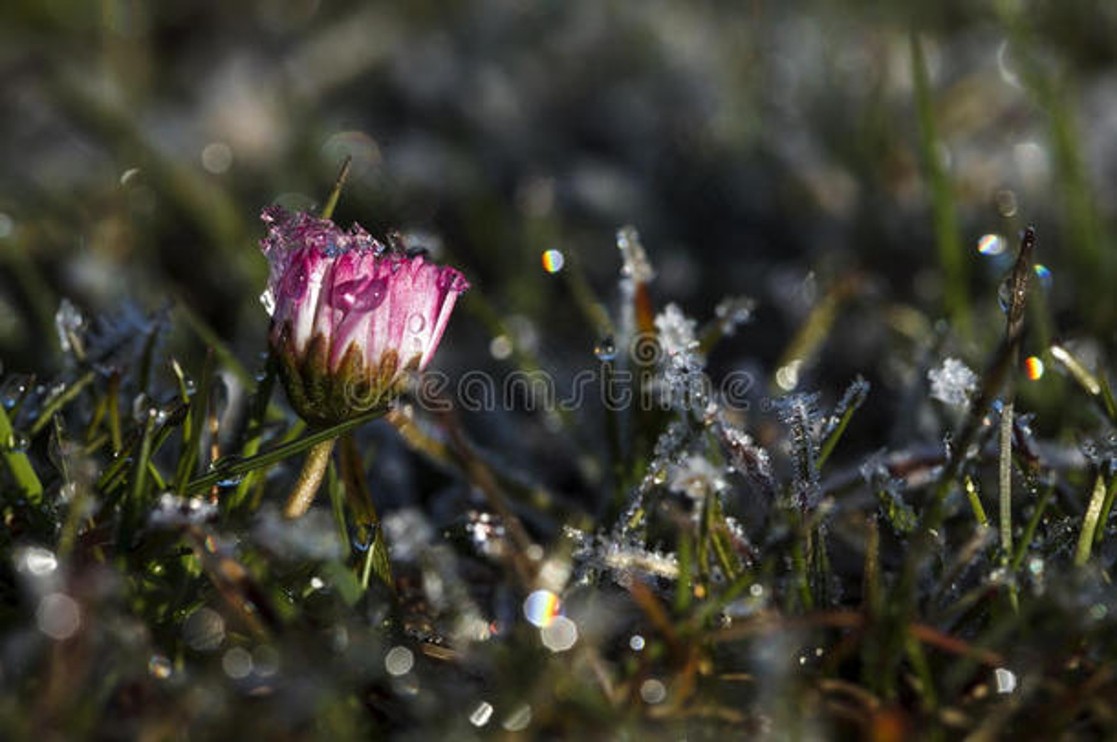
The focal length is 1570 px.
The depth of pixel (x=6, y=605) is 0.09 m.
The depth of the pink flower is 0.09 m.
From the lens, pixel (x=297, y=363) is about 0.09 m away.
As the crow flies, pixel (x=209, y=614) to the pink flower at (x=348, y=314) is 0.02 m.
